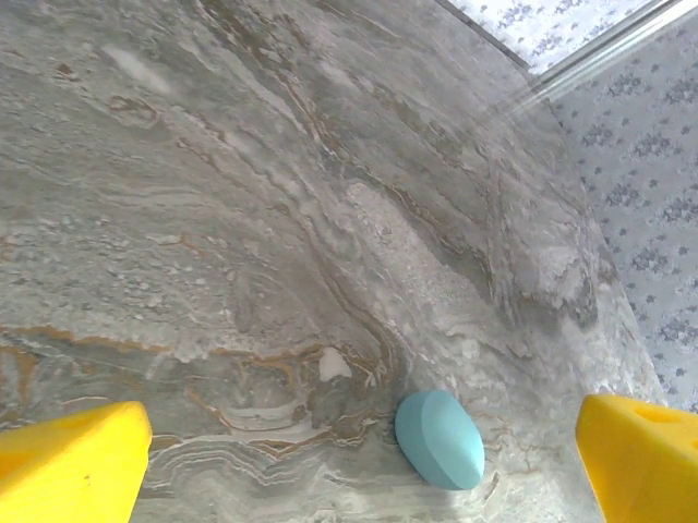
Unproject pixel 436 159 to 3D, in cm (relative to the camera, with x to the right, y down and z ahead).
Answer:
(7.4, -9.2, 38.5)

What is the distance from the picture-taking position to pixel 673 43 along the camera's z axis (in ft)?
2.17

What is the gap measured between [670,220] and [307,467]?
700 mm

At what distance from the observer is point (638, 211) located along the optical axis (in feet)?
2.24

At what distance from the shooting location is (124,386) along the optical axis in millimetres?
161

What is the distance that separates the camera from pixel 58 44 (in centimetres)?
18.8

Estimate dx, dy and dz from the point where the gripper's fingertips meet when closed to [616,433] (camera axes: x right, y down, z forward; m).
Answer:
(0.048, -0.003, -0.013)

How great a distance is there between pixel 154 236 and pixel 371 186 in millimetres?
161

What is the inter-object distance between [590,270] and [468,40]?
0.34 m

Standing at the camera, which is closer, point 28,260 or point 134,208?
point 28,260

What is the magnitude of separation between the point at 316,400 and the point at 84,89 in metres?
0.18

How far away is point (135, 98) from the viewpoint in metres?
0.20

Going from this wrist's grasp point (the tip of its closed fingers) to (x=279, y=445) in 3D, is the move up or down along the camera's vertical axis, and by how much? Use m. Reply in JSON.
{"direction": "down", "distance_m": 0.048}

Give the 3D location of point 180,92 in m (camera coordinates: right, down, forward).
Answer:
(-0.092, -0.090, 0.224)

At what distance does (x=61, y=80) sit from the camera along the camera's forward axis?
7.24 inches

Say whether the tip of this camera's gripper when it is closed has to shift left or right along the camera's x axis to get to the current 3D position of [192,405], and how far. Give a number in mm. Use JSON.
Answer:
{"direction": "left", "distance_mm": 68}

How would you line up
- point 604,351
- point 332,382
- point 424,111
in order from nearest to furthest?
point 332,382 < point 424,111 < point 604,351

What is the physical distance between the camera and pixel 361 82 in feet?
1.13

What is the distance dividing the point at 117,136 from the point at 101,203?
0.04 m

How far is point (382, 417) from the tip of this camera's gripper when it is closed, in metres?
0.16

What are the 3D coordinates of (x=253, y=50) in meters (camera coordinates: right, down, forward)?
(-0.064, -0.135, 0.272)

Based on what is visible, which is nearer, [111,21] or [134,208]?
[134,208]

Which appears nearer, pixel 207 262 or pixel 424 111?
pixel 207 262

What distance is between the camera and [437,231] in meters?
0.34

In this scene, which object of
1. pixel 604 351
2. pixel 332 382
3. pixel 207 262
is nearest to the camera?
pixel 207 262

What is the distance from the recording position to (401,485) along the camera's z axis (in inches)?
9.16

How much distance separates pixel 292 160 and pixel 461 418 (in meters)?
0.18
